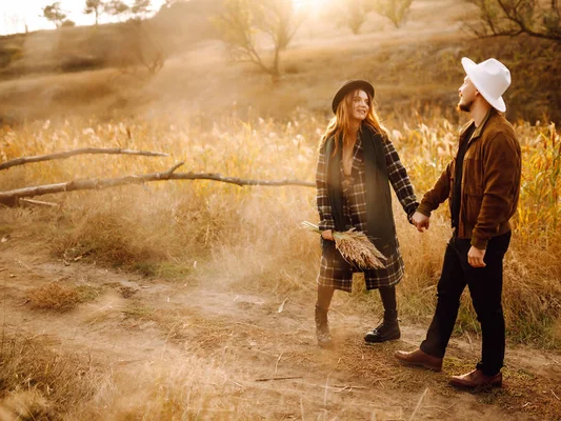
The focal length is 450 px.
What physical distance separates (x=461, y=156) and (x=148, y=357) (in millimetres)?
2569

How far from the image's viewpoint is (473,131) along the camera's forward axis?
9.17 ft

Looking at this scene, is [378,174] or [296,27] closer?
[378,174]

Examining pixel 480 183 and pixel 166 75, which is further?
pixel 166 75

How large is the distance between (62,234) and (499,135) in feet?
17.5

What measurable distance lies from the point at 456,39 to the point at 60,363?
84.3 ft

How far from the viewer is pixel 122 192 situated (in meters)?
6.55

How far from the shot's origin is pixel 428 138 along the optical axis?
5.72 metres

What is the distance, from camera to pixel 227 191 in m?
6.08

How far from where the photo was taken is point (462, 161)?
2769 millimetres

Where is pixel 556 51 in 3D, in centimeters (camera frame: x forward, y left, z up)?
(1724, -1075, 621)

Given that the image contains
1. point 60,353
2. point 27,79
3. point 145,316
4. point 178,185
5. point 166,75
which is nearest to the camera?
point 60,353

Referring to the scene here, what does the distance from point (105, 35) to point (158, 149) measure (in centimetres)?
3547

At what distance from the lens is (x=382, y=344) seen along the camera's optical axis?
355 cm

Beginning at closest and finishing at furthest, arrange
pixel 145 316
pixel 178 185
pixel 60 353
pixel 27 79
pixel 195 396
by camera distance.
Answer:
1. pixel 195 396
2. pixel 60 353
3. pixel 145 316
4. pixel 178 185
5. pixel 27 79

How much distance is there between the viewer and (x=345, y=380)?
3033 millimetres

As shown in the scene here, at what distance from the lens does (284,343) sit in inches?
141

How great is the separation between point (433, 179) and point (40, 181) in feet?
20.0

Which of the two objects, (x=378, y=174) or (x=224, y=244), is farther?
(x=224, y=244)

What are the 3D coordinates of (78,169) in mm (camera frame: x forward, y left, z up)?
(7583, 3353, 673)

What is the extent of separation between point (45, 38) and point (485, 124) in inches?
1622

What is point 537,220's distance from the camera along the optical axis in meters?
4.00

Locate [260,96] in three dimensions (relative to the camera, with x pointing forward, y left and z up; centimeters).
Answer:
(2234, 98, 565)
